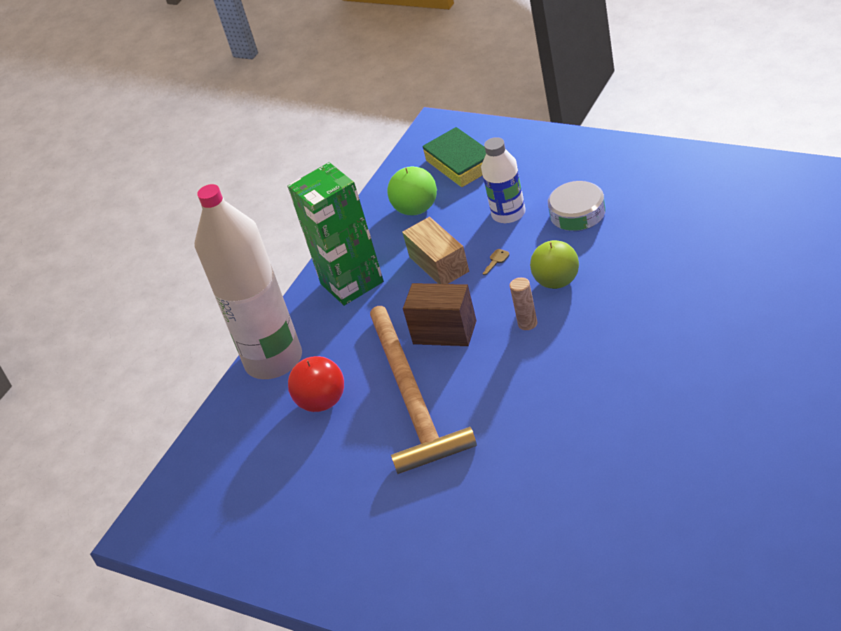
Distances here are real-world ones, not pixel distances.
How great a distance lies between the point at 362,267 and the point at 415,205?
0.532 feet

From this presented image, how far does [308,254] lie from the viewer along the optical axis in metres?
3.403

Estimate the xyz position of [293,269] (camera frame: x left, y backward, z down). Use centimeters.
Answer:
(30.7, -337.1, -11.1)

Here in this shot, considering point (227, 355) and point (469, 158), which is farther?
point (227, 355)

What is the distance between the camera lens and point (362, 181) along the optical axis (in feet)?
11.724

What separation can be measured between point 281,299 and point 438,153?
1.480 ft

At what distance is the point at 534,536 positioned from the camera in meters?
1.691

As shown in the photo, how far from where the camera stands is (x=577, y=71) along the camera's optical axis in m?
3.473

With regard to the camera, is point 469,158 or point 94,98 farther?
point 94,98

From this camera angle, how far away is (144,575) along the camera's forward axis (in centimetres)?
178.7

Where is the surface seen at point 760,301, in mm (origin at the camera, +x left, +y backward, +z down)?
(-466, -1903, -19)

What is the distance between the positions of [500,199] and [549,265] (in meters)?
0.187

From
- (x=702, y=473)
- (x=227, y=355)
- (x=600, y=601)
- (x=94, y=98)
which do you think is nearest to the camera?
(x=600, y=601)

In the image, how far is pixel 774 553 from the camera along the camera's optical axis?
1.603 m

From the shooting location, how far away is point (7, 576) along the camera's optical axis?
2837mm

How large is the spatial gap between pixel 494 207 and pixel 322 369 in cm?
41.8

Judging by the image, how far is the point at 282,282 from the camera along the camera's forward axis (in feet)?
10.974
